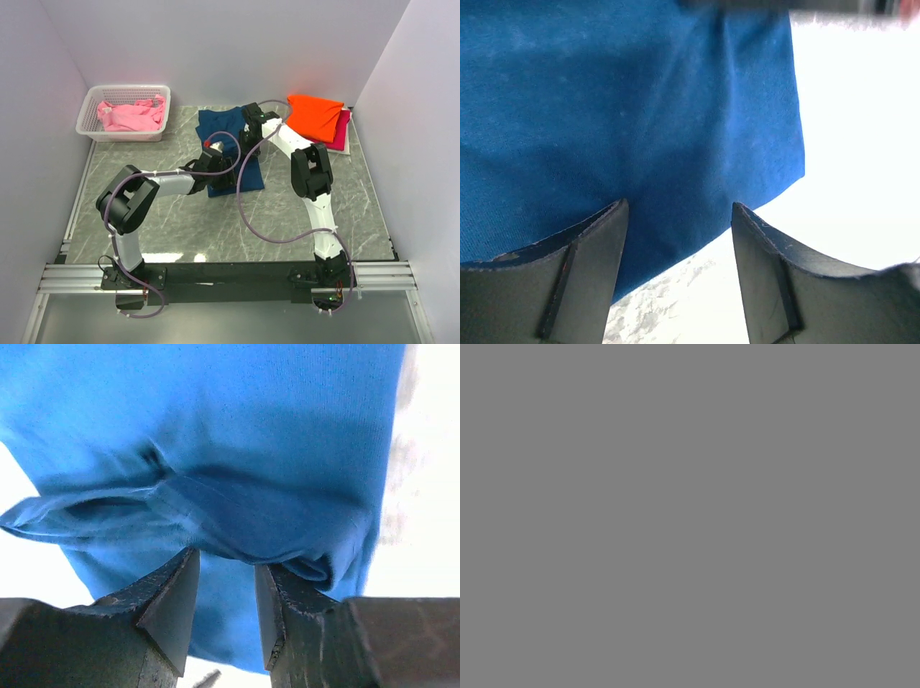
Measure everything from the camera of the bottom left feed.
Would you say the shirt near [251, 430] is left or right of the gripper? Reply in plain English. Right, judging by the image.
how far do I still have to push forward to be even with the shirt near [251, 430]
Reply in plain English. It's 2.7 cm.
